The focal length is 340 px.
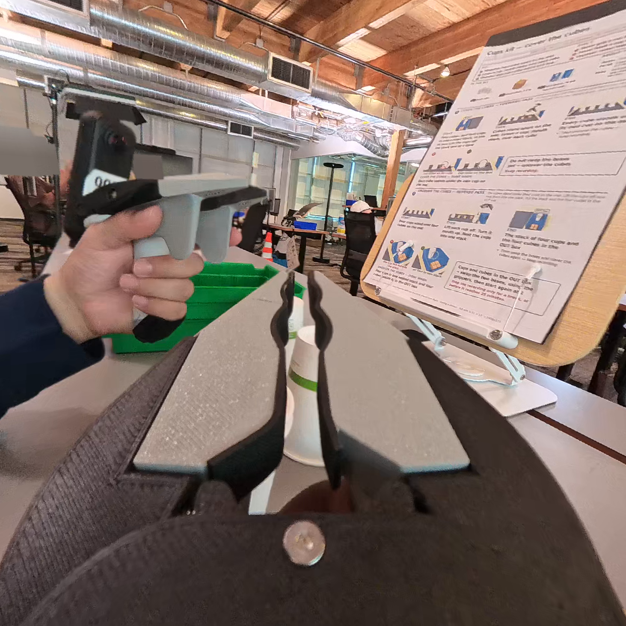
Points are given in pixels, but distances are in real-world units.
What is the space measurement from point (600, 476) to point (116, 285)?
49.6 cm

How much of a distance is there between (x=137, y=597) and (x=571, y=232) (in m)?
0.472

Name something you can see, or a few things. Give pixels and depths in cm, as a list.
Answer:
- white paper cups (304, 384): 30.9 cm

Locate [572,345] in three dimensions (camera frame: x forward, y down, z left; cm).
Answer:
(35.7, 3.2, -25.9)

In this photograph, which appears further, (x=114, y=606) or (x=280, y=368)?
(x=280, y=368)

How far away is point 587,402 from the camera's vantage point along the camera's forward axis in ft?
1.704

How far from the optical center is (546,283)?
1.271ft

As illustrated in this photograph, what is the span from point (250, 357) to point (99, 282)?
0.820 ft

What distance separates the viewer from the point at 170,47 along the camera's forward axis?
3906 millimetres

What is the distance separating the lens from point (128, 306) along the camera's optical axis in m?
0.288

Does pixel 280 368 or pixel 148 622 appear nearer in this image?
pixel 148 622

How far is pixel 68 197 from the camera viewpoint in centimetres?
29.6

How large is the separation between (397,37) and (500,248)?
5.817m

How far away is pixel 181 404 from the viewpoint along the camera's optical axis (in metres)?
0.075

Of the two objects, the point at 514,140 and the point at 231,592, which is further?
the point at 514,140

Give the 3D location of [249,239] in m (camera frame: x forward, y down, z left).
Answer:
(2.517, -0.547, 0.477)

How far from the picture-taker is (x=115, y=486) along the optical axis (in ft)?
0.197

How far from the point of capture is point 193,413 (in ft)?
0.241
